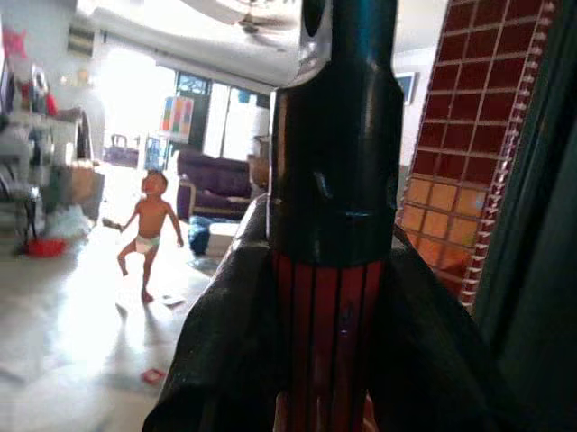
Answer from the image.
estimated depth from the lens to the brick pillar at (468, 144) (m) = 0.585
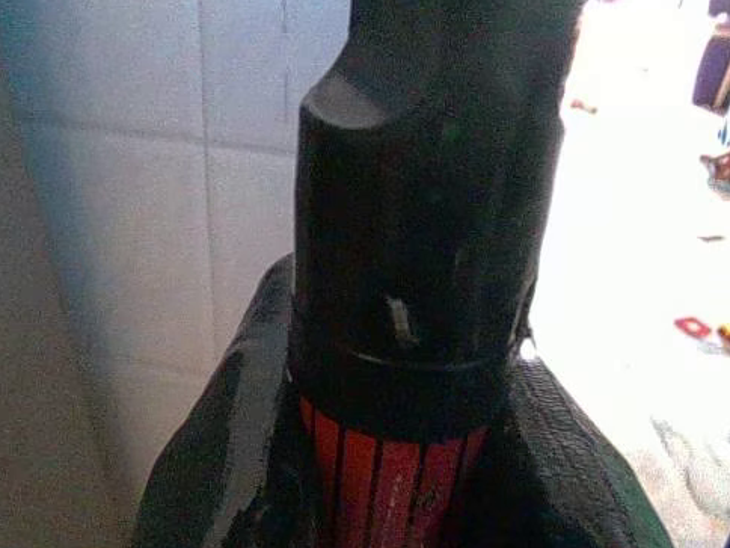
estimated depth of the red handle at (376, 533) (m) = 0.068
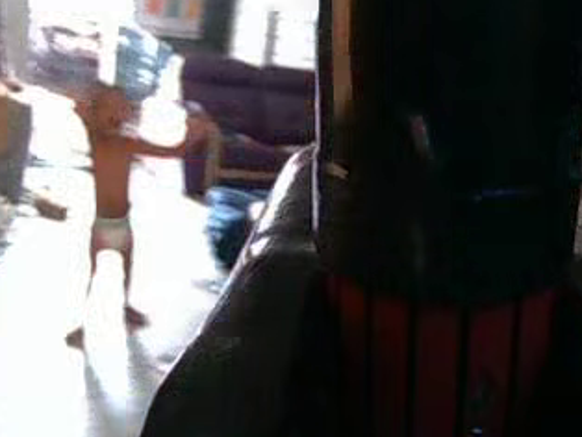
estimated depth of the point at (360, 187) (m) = 0.062
